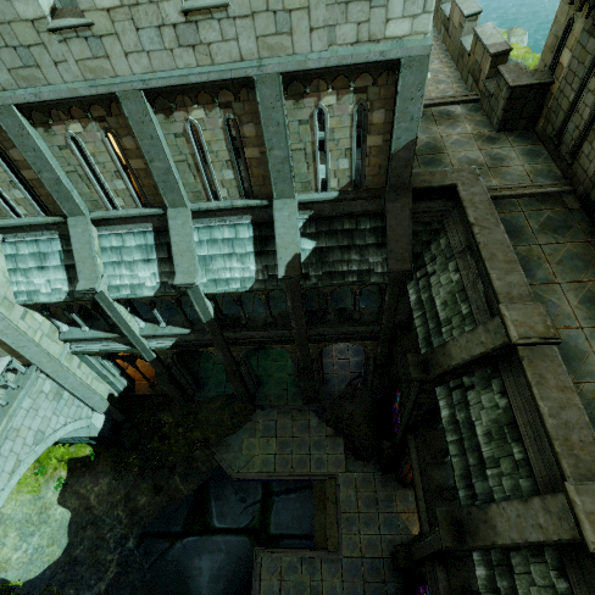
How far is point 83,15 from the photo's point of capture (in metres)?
8.05

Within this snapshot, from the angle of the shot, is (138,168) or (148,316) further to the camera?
(148,316)

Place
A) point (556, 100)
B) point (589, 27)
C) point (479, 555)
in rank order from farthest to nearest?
point (556, 100)
point (589, 27)
point (479, 555)

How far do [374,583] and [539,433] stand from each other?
431 inches

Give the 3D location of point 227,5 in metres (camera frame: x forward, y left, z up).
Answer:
(7.77, 1.38, 5.64)

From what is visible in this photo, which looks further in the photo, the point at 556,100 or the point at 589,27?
the point at 556,100

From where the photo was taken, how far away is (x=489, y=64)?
13923 mm

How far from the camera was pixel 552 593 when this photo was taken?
21.2ft

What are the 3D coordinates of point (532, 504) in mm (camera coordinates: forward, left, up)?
(6575, -3944, -3500)

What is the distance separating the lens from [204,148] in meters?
10.3

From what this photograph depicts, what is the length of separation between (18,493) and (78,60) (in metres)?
18.5

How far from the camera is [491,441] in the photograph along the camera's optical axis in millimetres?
8253

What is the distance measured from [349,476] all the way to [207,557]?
6.80 meters

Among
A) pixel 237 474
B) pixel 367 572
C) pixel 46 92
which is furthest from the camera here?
pixel 237 474

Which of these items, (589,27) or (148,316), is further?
(148,316)

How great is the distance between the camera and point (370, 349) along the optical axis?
15.9 meters

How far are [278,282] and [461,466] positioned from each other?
7133 millimetres

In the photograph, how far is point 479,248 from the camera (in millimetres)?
9705

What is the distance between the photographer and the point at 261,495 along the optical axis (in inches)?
667

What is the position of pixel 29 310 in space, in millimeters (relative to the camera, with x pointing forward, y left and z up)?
(13798, 9717, -486)

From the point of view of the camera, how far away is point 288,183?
10961 mm

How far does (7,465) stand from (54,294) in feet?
19.5

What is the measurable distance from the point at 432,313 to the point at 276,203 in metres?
5.39
